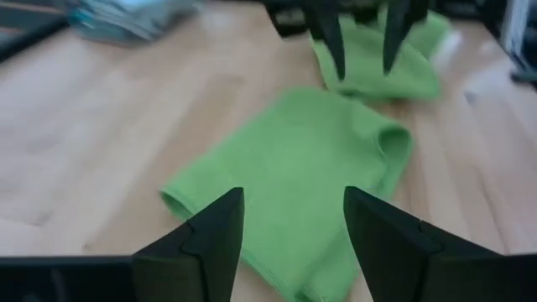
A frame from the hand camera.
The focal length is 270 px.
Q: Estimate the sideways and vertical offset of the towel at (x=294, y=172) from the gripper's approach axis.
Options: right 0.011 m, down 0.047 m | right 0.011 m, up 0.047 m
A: right 0.011 m, down 0.047 m
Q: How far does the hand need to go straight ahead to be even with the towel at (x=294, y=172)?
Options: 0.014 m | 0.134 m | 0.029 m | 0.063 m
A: 0.134 m
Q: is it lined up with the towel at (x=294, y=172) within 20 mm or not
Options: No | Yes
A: No
